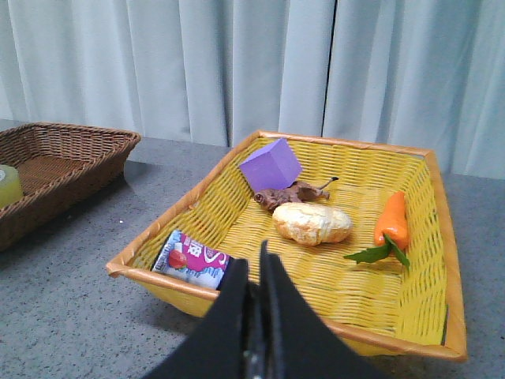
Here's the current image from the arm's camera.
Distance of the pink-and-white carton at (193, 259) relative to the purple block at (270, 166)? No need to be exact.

22 centimetres

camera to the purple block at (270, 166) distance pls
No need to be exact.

54 centimetres

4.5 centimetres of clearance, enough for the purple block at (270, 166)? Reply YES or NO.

NO

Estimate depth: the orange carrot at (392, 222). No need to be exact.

46 centimetres

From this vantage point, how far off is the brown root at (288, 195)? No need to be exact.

53 centimetres

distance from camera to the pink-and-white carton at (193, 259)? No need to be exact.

36 centimetres

